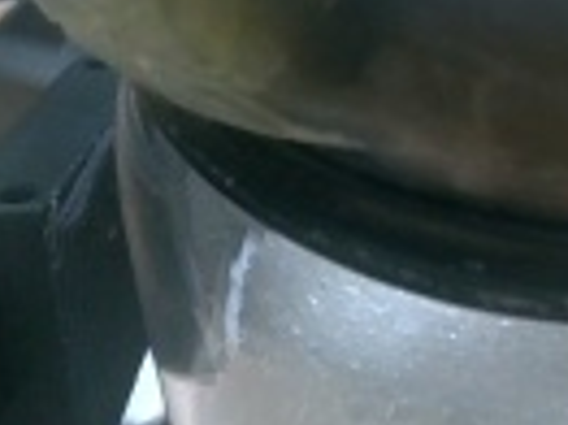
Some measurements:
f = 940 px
**Question:** Which sits further from the lens, the spot at (500, 301) or the spot at (32, 392)?
**Answer:** the spot at (32, 392)

**Question:** Which sits further from the lens, the spot at (58, 396) or the spot at (557, 327)?
**Answer:** the spot at (58, 396)

**Question:** Find the depth of the spot at (2, 240). [mm]
**Answer:** 79 mm

**Question:** distance from camera to the spot at (396, 414), in mm?
**Answer:** 72 mm

**Question:** Based on this photo, what's the distance between the spot at (396, 414) and the spot at (2, 240), in mm?
**Answer:** 34 mm

**Question:** What's the as-the-crow-flies distance from the spot at (58, 396) to the spot at (500, 301), in mm?
**Answer:** 41 mm

